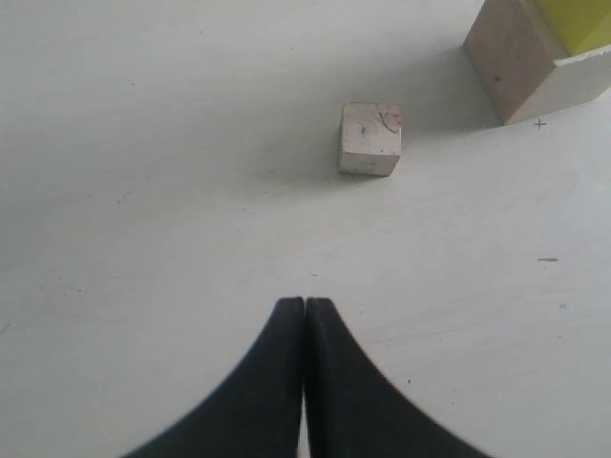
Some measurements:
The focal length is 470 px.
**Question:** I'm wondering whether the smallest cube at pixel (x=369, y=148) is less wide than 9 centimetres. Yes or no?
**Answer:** Yes

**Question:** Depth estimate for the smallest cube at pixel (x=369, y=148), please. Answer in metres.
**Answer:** 0.316

